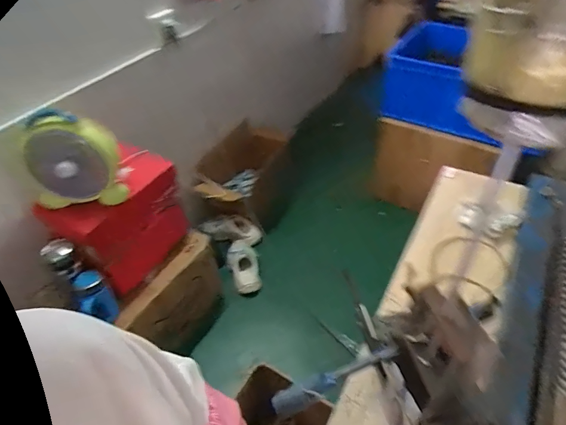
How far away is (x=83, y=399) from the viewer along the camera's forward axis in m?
0.230

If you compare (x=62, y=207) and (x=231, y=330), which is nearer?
(x=62, y=207)

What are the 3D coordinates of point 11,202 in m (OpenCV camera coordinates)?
(-0.686, -0.025, 0.996)

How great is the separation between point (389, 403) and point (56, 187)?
3.130ft

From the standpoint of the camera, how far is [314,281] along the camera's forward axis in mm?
1542

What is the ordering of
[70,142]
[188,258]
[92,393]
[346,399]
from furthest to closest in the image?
[188,258], [70,142], [346,399], [92,393]

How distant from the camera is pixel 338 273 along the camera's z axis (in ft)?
5.015

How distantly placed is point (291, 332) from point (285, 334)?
26 millimetres

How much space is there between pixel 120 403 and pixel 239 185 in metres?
1.600

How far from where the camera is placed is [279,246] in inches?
62.79

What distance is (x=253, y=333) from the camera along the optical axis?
150.3cm

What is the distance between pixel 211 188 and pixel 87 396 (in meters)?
1.488

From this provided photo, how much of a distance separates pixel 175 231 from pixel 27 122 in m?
0.507

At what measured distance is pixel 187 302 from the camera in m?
1.259

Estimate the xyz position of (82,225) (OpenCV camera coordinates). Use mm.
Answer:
(-538, 36, 1059)

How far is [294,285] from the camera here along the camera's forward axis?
154.6 centimetres

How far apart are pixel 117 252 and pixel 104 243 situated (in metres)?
0.043

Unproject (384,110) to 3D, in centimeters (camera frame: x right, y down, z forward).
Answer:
(41.4, -41.6, 160.4)

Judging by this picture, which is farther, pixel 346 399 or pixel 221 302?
pixel 221 302

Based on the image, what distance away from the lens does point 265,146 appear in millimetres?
1929

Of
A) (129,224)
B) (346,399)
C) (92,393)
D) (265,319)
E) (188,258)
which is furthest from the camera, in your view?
(265,319)

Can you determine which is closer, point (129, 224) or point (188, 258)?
point (129, 224)

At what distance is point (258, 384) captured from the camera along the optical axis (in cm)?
95.6
